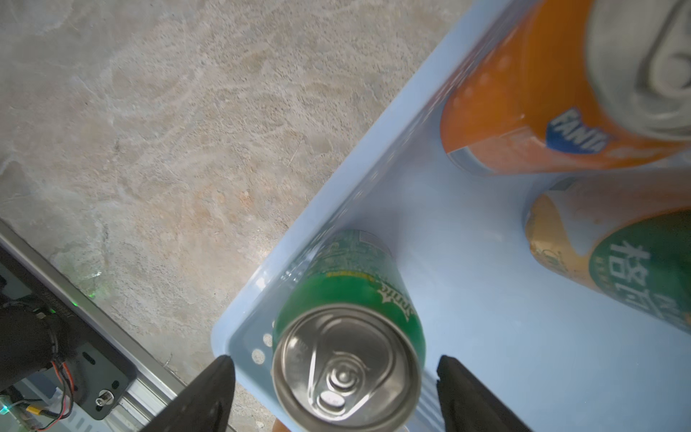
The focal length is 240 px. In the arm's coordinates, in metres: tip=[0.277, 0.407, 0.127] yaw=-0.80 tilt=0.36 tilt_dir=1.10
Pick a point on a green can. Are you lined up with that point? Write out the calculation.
Green can: pixel (349, 351)
Where the gripper would land: (337, 366)
Gap right in the image ~ 0.006 m
Gap up in the image ~ 0.010 m
Image right, in the arm's axes = (cos(yaw), sin(yaw)) = (cos(-0.80), sin(-0.80)) = (0.697, -0.717)
Image up, in the arm's axes = (-sin(yaw), cos(yaw)) = (0.717, 0.697)
Move = gap right * image right + gap up * image up = 0.006 * (0.697, -0.717) + 0.010 * (0.717, 0.697) = (0.011, 0.003) m
Target = tip + move = (0.277, 0.407) + (0.011, 0.003) = (0.288, 0.410) m
Distance to move = sqrt(0.011**2 + 0.003**2) = 0.011 m
Lined up (within 0.02 m)? 0.011 < 0.02, so yes
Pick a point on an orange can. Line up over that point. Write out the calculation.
Orange can: pixel (577, 96)
Where the gripper would land: (337, 366)
Gap right in the image ~ 0.069 m
Gap up in the image ~ 0.089 m
Image right, in the arm's axes = (cos(yaw), sin(yaw)) = (cos(-0.80), sin(-0.80)) = (0.697, -0.717)
Image up, in the arm's axes = (-sin(yaw), cos(yaw)) = (0.717, 0.697)
Move = gap right * image right + gap up * image up = 0.069 * (0.697, -0.717) + 0.089 * (0.717, 0.697) = (0.112, 0.013) m
Target = tip + move = (0.277, 0.407) + (0.112, 0.013) = (0.389, 0.420) m
Distance to move = sqrt(0.112**2 + 0.013**2) = 0.113 m
Lined up before moving (within 0.02 m)? 0.113 >= 0.02, so no
